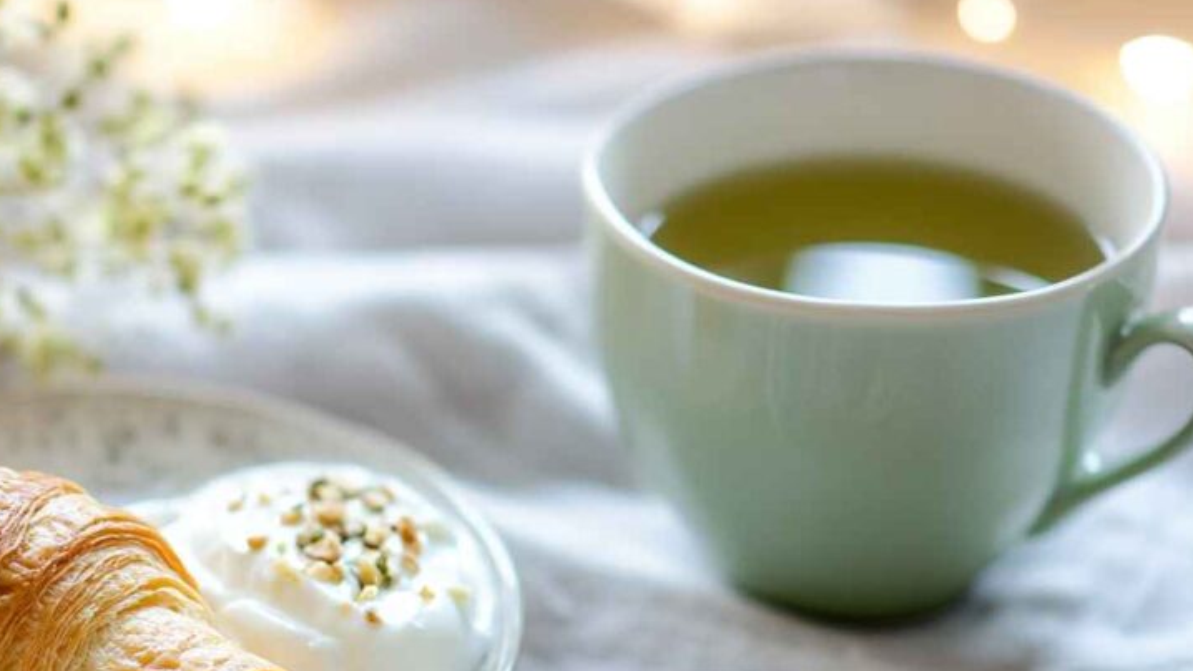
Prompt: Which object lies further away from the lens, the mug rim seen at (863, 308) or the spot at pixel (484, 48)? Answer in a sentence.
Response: For the mug rim seen at (863, 308) versus the spot at pixel (484, 48), the deeper object is the spot at pixel (484, 48).

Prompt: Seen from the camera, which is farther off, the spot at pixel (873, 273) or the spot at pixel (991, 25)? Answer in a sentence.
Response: When the spot at pixel (873, 273) and the spot at pixel (991, 25) are compared by camera distance, the farther is the spot at pixel (991, 25).

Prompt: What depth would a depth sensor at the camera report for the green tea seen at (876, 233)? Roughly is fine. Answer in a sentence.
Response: The z-distance from the camera to the green tea seen at (876, 233) is 60 cm.

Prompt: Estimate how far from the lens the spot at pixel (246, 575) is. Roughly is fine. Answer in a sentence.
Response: Looking through the camera, the spot at pixel (246, 575) is about 56 cm away.

